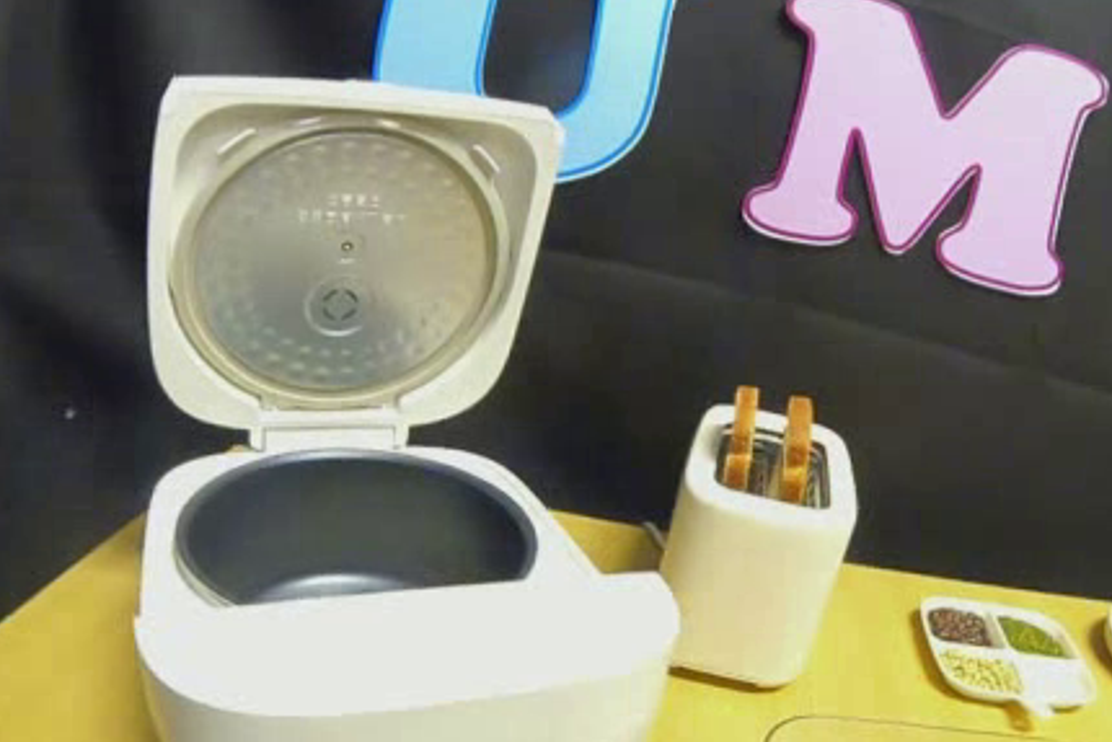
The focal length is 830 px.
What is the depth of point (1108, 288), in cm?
76.0
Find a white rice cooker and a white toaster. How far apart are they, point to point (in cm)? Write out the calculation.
White rice cooker: pixel (384, 668), depth ≈ 28.3 cm
White toaster: pixel (759, 564), depth ≈ 54.8 cm
Difference across the image ≈ 18.8 cm
Depth difference = 54.8 - 28.3 = 26.5 cm
Straight-line distance = √(difference across the image² + depth difference²) = √(18.8² + 26.5²) = 32.5 cm
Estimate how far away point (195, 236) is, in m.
0.422
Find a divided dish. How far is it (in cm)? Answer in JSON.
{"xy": [1002, 650], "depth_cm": 66.0}
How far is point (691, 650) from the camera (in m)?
0.590
